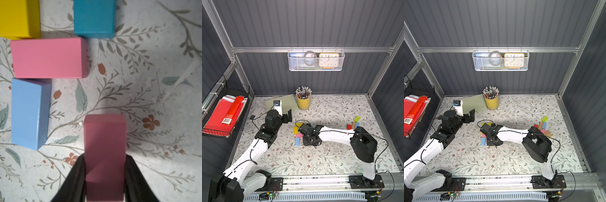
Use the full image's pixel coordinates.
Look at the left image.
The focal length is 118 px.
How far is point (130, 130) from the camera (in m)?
0.110
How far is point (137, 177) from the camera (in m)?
0.069
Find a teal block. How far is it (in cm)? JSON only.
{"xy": [94, 13], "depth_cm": 8.3}
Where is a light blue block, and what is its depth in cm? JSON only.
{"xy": [29, 113], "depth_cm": 10.6}
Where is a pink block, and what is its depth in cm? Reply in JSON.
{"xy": [48, 58], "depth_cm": 9.4}
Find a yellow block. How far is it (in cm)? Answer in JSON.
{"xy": [16, 14], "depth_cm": 9.0}
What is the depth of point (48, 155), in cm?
12.9
